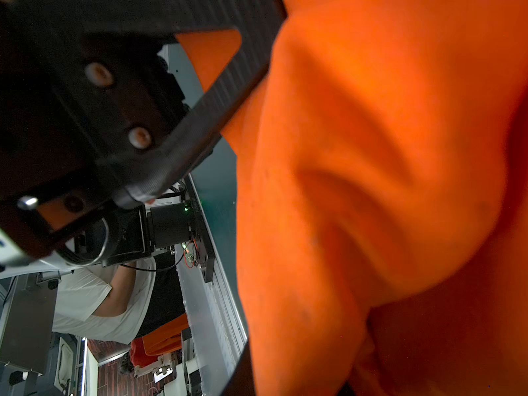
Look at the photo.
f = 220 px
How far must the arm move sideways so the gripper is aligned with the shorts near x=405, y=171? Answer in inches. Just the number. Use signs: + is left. -1.0
